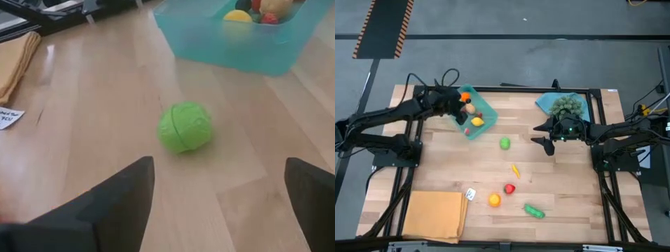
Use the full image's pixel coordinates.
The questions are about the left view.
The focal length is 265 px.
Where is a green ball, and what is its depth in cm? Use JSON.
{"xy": [185, 127], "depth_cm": 23.8}
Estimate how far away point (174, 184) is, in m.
0.240
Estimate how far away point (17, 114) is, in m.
0.366
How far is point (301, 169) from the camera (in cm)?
9.2
